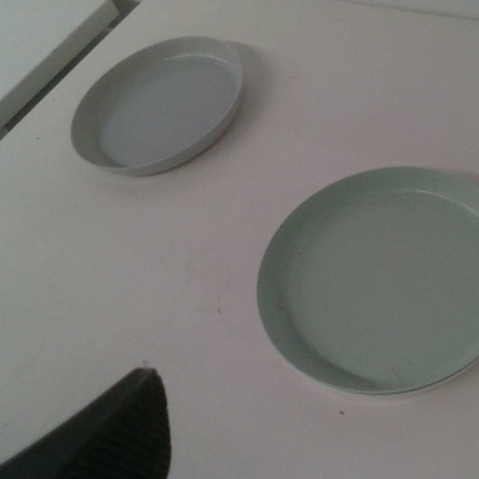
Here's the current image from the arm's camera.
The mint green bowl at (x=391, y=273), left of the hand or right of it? right
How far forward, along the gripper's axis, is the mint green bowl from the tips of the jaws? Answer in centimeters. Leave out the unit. 31.9
